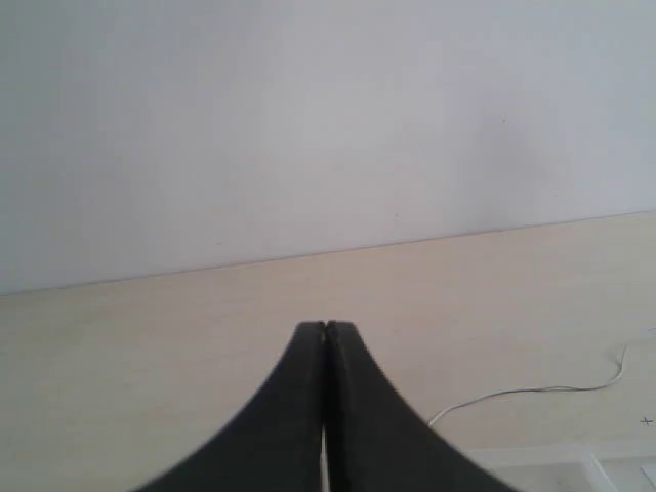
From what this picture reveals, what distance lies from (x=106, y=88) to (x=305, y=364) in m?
0.58

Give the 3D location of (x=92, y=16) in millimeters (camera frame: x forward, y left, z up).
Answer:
(554, 253, 224)

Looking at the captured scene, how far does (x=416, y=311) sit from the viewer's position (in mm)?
557

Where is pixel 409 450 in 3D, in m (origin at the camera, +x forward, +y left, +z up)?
(0.069, -0.011, -0.031)

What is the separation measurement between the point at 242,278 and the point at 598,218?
52.3 cm

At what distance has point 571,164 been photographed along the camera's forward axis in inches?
28.44

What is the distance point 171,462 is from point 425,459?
37.9cm

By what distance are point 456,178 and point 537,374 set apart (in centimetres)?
32.2

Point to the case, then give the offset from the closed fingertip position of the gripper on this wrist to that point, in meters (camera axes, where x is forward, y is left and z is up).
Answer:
[573, 461], offset (0.239, -0.172, -0.136)

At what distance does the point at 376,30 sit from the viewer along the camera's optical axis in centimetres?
60.5

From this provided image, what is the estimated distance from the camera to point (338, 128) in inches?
25.50

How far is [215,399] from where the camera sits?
0.45m

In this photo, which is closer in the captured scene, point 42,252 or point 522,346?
point 522,346

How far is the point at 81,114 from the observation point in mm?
595

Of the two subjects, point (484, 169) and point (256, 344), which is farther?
point (484, 169)

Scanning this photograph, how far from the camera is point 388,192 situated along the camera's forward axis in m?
0.70

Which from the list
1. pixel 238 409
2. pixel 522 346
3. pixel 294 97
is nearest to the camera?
pixel 238 409

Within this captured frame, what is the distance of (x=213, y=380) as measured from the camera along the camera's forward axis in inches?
18.67
